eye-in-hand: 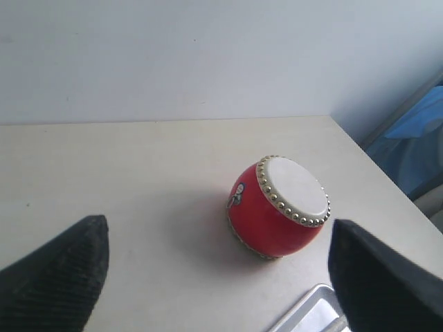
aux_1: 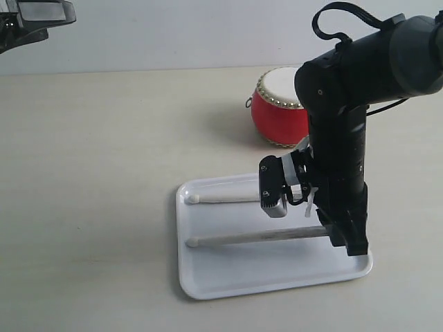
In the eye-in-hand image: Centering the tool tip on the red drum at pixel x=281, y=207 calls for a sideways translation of 8 cm to the right.
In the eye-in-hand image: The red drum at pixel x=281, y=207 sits 43 cm from the camera.
